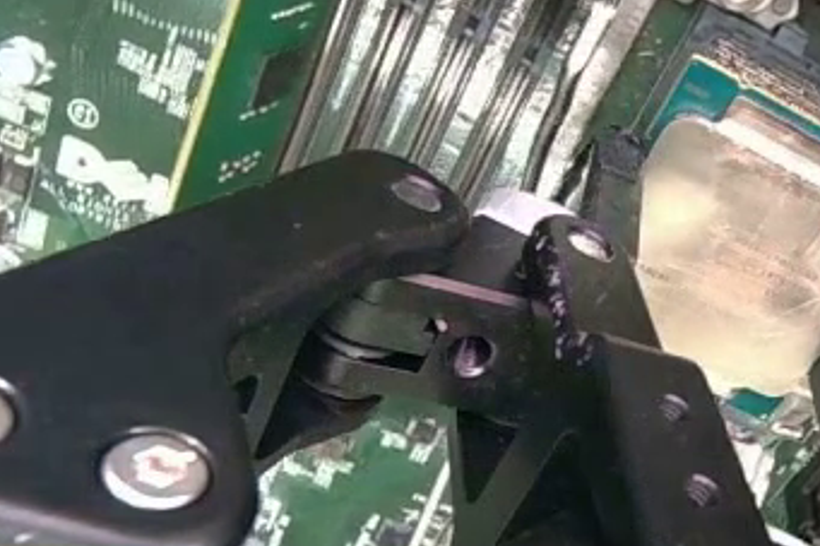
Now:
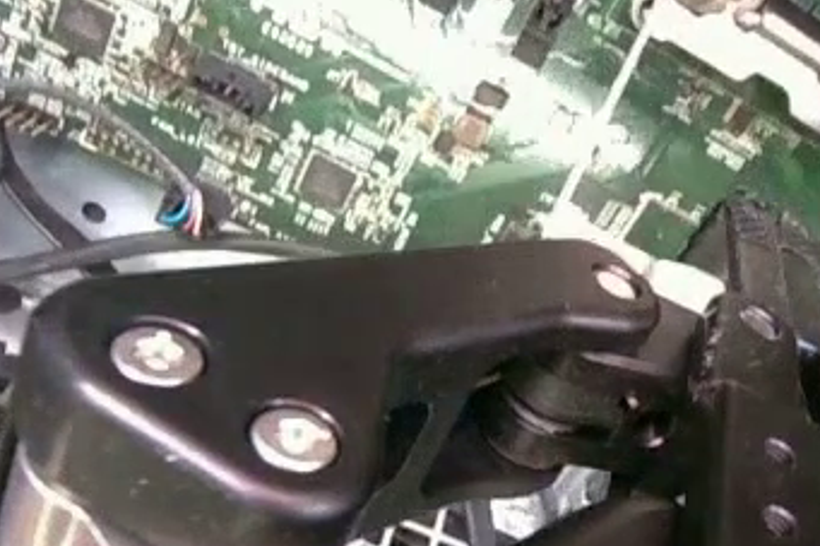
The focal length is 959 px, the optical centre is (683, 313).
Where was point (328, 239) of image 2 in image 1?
hidden
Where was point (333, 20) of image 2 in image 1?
hidden
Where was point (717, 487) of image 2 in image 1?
on the gripper
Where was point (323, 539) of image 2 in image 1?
on the gripper
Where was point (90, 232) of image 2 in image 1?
out of view
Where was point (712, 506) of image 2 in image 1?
on the gripper
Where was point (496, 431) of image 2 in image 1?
on the gripper
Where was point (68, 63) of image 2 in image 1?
out of view
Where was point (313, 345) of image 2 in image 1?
on the gripper
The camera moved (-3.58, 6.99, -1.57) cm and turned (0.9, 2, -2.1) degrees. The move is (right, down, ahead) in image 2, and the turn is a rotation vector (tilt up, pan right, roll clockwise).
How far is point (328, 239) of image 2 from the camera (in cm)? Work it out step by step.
Match in image 1: hidden, so can't triangulate
Depth by eye ≈ 23.1 cm
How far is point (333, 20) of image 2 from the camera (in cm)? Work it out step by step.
Match in image 1: hidden, so can't triangulate
Depth by eye ≈ 20.3 cm
